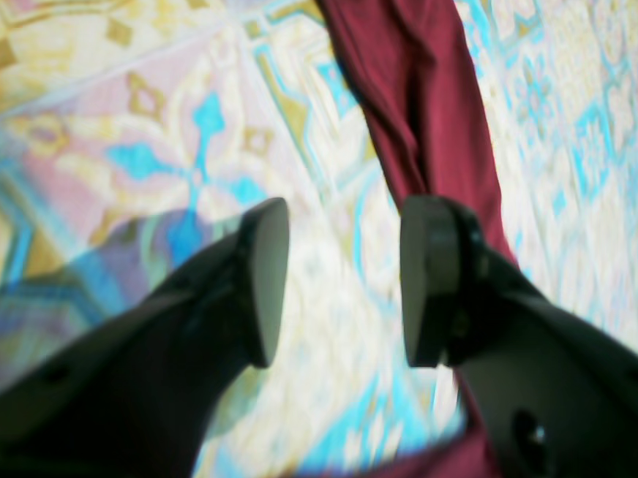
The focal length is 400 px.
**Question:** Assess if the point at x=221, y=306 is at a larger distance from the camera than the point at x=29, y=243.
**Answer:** No

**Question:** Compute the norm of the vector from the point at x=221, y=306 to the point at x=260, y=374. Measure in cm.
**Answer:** 10 cm

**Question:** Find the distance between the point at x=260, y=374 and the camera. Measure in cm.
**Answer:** 18 cm

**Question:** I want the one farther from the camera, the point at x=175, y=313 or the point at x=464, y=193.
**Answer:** The point at x=464, y=193

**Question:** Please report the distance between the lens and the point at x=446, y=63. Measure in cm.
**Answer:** 23 cm

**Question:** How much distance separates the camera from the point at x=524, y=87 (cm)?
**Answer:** 29 cm

